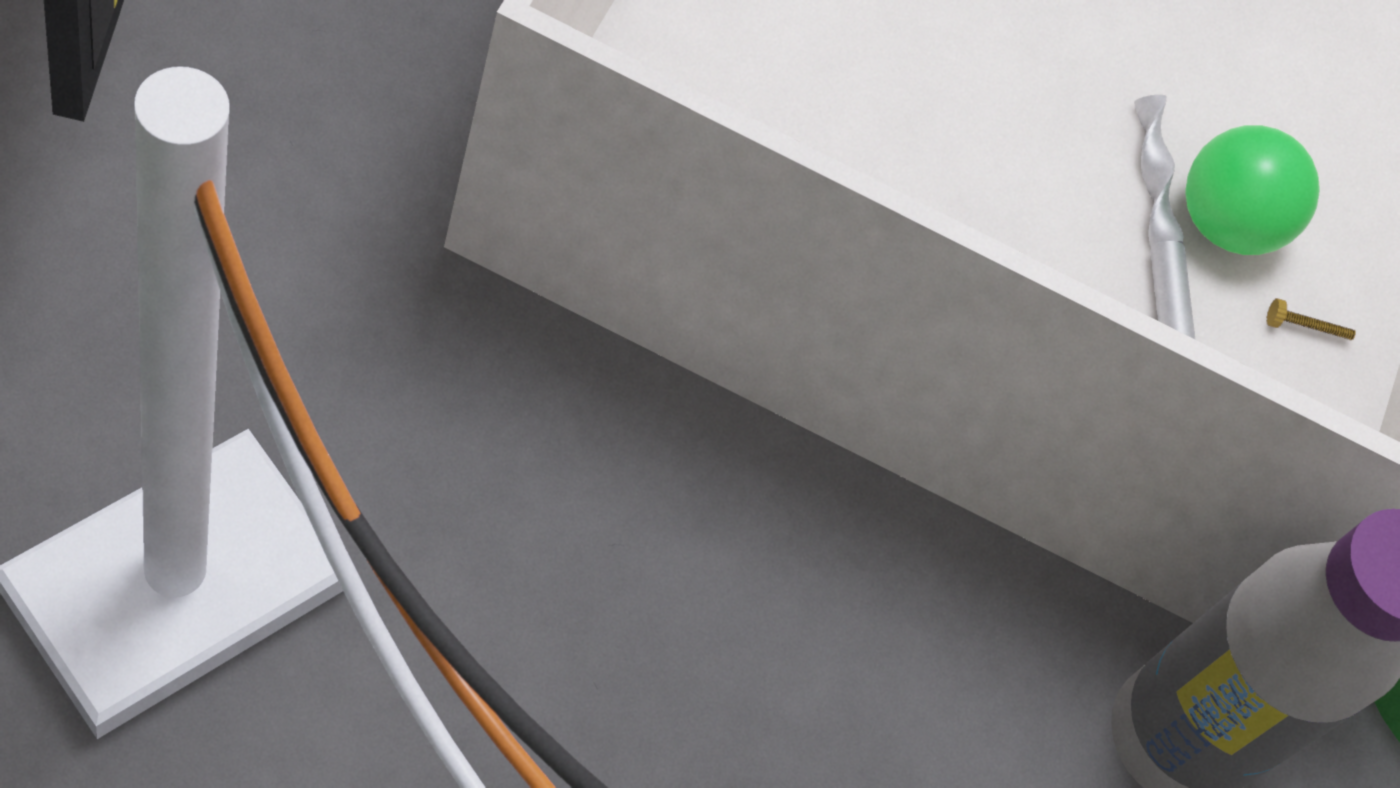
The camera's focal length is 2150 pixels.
Prompt: How far does the spot at (588, 198) lie from the point of view of this shot?
Response: 60.5 cm

Prompt: So how far away from us is the ball at (1252, 189) in this picture?
Response: 68.6 cm

Prompt: The bolt at (1283, 314) or the spot at (950, 388): which one is nearer the camera?
Response: the spot at (950, 388)

Prompt: How far away from the viewer does the spot at (690, 76) sit?
Response: 70.4 cm

Prompt: How far apart are the spot at (950, 388) and the spot at (1061, 227) in real space, point to point?
Response: 12.5 cm

Prompt: Between the spot at (1019, 463) and the ball at (1252, 189), how far is it?
Response: 13.5 cm

